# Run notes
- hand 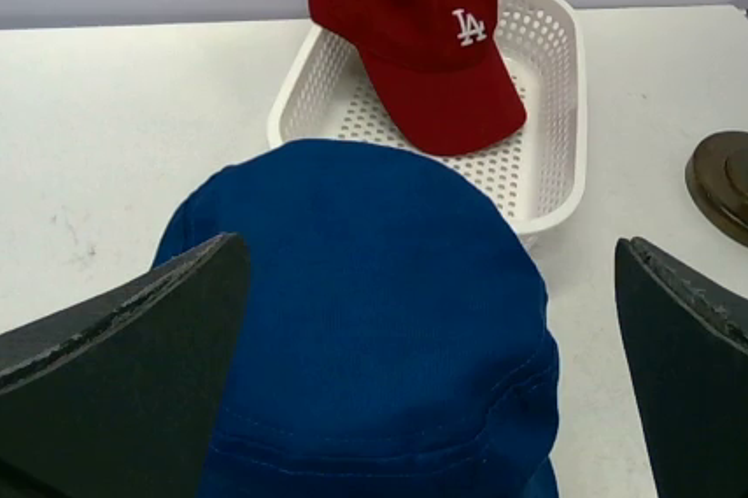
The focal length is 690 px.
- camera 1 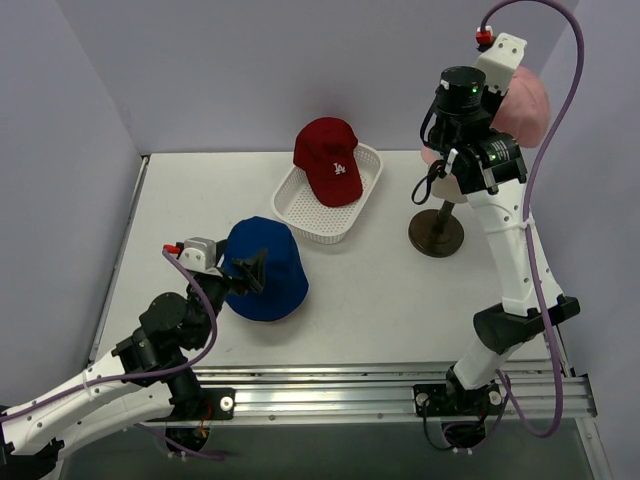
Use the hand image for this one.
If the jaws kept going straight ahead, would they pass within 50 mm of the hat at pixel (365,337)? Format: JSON {"estimate": false}
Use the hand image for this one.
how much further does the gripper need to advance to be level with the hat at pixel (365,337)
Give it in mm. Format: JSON {"estimate_mm": 17}
